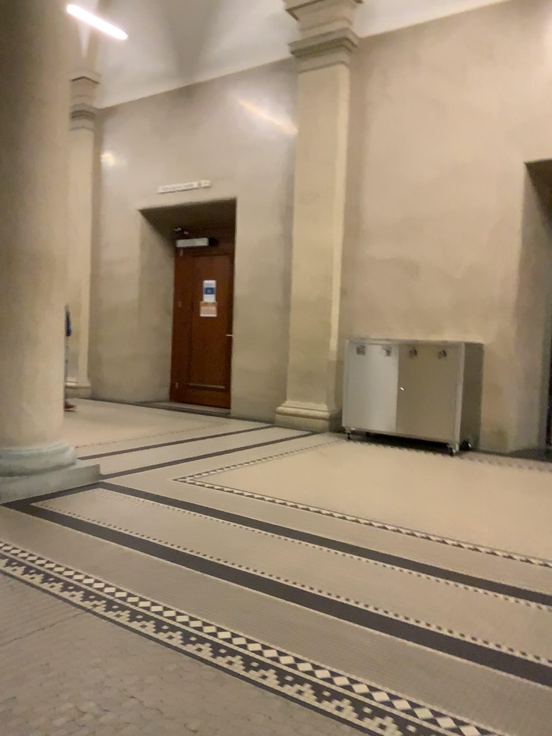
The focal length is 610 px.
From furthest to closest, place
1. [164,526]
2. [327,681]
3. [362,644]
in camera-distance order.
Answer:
[164,526] → [362,644] → [327,681]

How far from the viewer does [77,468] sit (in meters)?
3.91

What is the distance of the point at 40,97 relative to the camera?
3.61 m

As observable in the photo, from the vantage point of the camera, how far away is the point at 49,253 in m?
3.70

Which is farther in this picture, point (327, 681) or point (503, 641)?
point (503, 641)

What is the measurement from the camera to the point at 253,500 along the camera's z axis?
11.9 feet

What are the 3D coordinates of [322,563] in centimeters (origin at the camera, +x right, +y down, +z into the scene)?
(21, 89, 269)

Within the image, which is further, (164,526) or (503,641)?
(164,526)

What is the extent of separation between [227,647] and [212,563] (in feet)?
2.32

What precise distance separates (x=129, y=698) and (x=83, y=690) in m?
0.13

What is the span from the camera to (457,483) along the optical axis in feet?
14.2

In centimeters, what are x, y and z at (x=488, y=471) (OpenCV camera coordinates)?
(164, 86, 471)

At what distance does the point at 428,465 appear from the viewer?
485cm

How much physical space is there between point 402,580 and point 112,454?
108 inches

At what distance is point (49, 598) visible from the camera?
221 centimetres

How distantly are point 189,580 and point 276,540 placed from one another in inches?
25.1

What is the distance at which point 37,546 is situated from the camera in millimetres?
2717

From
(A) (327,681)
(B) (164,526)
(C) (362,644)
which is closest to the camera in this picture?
(A) (327,681)

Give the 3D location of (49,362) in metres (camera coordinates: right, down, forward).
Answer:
(-1.39, 0.01, 3.77)

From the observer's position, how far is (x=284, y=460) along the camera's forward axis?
4.77m

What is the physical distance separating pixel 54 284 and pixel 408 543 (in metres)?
2.53

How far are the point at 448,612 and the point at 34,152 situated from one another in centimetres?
326
